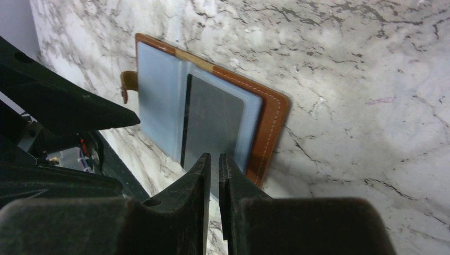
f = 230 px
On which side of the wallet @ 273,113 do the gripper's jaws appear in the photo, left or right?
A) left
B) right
A) left

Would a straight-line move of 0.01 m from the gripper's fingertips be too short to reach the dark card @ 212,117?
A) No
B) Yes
B) Yes

